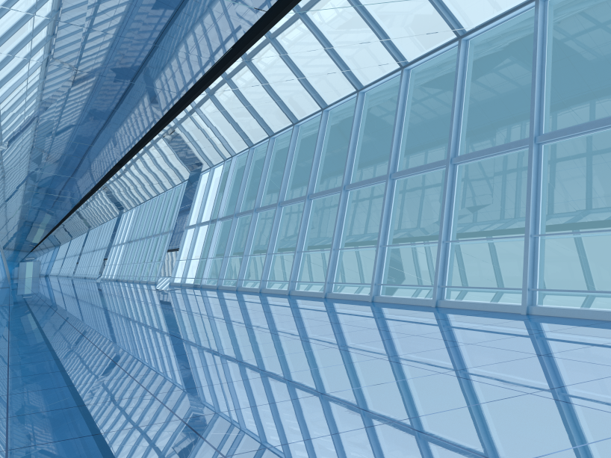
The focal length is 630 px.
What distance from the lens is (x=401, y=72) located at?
13.0m

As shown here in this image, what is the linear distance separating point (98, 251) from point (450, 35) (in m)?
50.4

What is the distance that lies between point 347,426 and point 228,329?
222 inches

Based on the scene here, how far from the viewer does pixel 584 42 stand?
51.1 m

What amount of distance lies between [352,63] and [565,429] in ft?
27.4

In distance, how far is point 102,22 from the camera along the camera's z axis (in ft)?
25.1

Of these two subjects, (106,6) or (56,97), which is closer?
(106,6)

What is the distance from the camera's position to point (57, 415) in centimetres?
503

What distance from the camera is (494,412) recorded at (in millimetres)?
4147

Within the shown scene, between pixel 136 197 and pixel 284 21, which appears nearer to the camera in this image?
pixel 284 21

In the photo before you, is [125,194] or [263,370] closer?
[263,370]

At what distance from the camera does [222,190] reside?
139 feet

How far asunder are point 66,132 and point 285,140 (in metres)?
26.1

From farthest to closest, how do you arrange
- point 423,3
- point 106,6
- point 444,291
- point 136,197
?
point 136,197, point 444,291, point 423,3, point 106,6

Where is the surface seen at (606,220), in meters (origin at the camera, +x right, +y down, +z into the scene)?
(22.94, -0.68, 50.05)

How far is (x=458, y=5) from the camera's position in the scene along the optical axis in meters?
8.55

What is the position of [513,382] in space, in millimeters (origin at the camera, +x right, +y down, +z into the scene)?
(1439, 1008, 4882)

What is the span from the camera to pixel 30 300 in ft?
76.6

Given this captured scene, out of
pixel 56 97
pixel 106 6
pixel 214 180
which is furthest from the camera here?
pixel 214 180

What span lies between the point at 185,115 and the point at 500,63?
4172cm

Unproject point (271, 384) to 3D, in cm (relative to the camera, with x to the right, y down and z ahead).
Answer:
(-26, 114, 551)

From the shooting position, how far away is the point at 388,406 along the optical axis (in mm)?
4511

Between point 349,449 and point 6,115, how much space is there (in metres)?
12.1
